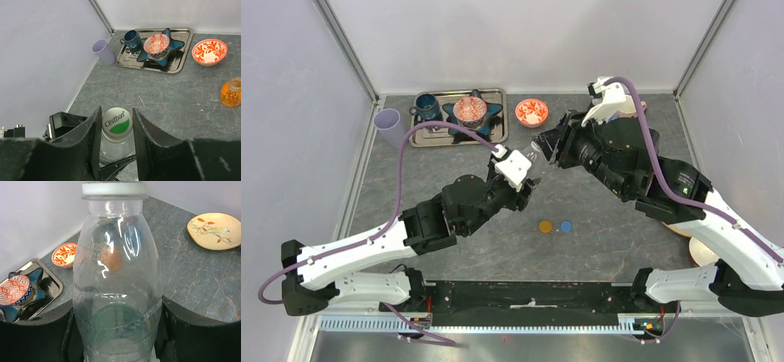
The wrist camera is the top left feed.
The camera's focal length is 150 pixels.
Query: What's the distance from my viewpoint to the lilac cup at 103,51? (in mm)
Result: It's 729 millimeters away.
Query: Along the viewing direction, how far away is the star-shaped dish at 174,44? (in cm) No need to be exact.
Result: That's 66 centimeters.
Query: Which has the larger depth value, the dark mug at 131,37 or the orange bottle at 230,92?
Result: The more distant is the dark mug.
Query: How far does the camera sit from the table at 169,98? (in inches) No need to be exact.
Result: That's 23 inches.
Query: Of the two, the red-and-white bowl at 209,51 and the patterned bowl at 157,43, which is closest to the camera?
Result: It's the red-and-white bowl.
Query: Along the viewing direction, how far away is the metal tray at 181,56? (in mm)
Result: It's 649 millimeters away.
